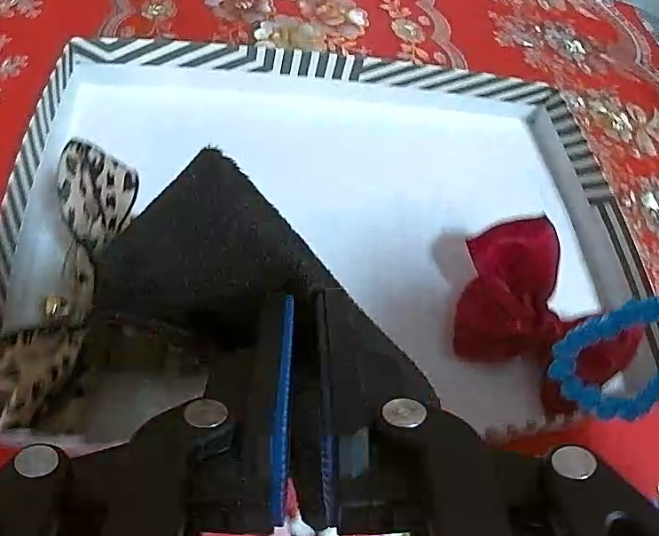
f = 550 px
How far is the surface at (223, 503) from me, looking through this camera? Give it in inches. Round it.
Approximately 3 in.
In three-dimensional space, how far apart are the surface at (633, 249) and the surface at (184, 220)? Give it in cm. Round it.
Straight line: 26 cm.
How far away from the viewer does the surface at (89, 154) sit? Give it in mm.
It's about 220 mm away.
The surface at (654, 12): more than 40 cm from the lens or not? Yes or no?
Yes
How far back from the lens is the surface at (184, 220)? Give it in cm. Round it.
13 cm or so.
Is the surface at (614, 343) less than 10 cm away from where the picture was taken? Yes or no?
No
